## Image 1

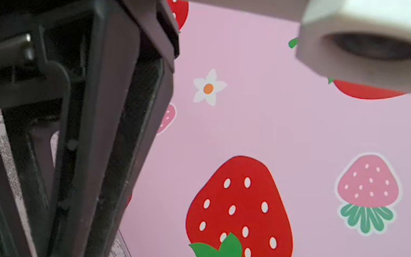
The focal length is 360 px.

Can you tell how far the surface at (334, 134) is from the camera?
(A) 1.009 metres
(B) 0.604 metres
(B) 0.604 metres

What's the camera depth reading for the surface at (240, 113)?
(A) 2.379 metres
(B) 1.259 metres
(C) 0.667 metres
(C) 0.667 metres

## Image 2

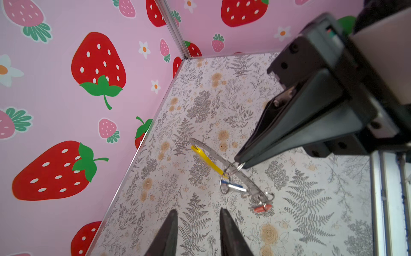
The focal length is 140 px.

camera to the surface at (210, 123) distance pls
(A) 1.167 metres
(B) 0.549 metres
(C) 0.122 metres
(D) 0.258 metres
(B) 0.549 metres

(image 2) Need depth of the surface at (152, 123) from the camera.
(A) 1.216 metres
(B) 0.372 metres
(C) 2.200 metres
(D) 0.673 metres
(D) 0.673 metres

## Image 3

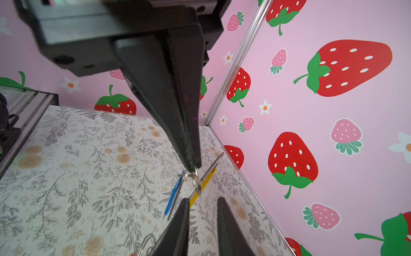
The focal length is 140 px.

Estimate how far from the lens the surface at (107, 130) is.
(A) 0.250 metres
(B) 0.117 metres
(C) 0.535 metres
(C) 0.535 metres

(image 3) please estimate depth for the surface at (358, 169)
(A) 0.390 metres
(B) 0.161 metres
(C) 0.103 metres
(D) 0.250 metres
(A) 0.390 metres

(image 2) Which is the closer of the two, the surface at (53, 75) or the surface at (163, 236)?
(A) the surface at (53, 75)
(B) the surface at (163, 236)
(B) the surface at (163, 236)

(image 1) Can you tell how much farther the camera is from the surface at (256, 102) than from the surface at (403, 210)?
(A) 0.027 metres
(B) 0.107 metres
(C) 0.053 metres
(B) 0.107 metres

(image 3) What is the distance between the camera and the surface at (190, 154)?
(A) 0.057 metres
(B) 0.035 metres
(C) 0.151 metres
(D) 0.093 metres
(D) 0.093 metres

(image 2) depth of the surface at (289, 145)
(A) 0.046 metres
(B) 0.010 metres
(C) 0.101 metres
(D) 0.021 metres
(C) 0.101 metres

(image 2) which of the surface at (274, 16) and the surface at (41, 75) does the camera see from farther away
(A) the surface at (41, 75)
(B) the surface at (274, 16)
(B) the surface at (274, 16)

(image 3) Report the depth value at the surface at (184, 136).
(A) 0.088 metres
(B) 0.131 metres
(A) 0.088 metres

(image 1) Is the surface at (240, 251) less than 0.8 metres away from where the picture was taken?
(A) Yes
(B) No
(A) Yes

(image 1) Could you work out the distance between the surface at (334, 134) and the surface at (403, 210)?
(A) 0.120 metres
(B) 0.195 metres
(A) 0.120 metres

